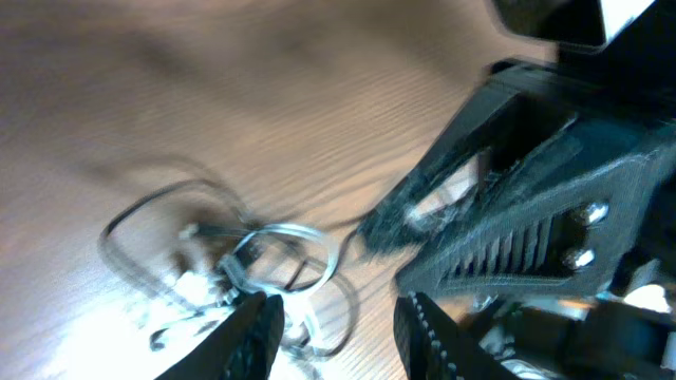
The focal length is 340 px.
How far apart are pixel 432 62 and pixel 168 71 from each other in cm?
27.8

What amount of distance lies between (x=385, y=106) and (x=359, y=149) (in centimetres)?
5.7

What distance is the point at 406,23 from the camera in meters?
0.37

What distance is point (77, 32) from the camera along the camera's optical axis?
0.691 ft

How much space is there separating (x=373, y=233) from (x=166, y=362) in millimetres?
193

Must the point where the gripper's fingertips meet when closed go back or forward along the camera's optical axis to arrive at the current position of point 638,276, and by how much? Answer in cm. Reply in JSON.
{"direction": "forward", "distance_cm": 2.1}

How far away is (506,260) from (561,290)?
27mm

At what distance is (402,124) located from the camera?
14.16 inches

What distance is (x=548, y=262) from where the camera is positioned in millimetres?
115

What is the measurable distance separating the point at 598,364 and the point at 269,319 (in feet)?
1.10

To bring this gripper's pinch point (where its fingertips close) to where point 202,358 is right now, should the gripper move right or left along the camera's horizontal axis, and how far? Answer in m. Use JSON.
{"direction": "left", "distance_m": 0.023}

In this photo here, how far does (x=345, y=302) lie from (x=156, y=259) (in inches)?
6.40

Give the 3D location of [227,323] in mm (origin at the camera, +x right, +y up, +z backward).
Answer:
(-24, -28, -72)

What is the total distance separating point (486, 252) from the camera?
0.10 m

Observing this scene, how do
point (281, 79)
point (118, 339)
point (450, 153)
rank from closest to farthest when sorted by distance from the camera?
point (450, 153) < point (118, 339) < point (281, 79)

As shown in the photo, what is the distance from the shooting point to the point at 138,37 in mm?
229

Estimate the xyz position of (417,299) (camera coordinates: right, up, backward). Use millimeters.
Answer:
(20, -28, -89)

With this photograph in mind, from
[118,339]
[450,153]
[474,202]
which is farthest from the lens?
[118,339]

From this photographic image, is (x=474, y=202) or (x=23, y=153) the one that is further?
(x=23, y=153)

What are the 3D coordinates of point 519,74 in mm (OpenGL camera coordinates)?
(69, 45, -131)

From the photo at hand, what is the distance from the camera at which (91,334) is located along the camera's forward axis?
0.685ft

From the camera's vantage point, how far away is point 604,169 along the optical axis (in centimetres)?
9.0

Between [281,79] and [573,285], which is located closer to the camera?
[573,285]

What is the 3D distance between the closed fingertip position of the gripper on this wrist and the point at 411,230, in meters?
0.05

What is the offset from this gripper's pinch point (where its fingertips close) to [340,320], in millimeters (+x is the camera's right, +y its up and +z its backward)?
(1, -83, -213)

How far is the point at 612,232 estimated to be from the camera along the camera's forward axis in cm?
10.5

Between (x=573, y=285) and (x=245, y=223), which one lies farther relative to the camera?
(x=245, y=223)
